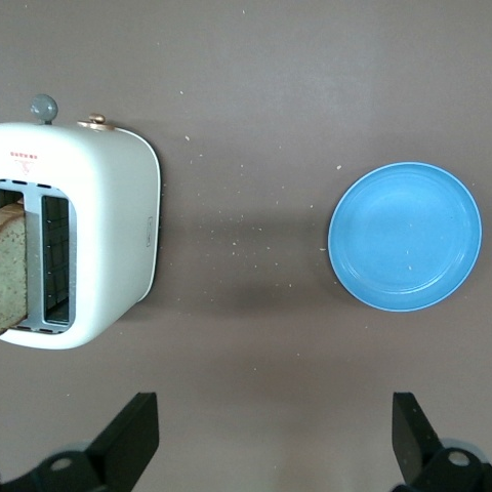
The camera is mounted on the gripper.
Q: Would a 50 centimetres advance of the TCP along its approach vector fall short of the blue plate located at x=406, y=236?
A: No.
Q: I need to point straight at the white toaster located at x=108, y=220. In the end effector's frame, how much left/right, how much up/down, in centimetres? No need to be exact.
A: Shift 18 centimetres left and 7 centimetres up.
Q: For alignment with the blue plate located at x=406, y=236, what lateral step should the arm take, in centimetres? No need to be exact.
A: 15 centimetres right.
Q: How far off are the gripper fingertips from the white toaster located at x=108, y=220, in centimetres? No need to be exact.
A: The gap is 30 centimetres.
